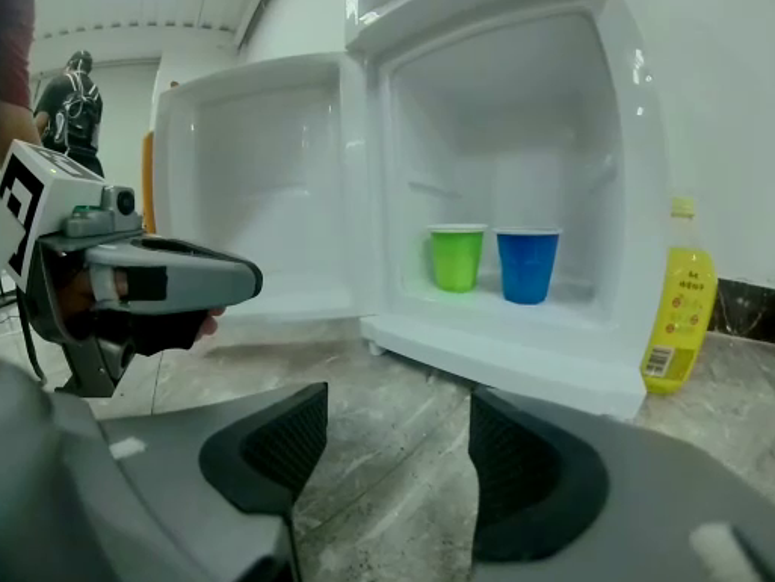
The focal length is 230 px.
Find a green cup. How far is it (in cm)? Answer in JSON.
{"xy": [456, 260], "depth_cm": 26.4}
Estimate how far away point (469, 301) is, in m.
0.25
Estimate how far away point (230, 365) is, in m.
0.26
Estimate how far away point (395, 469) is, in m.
0.14
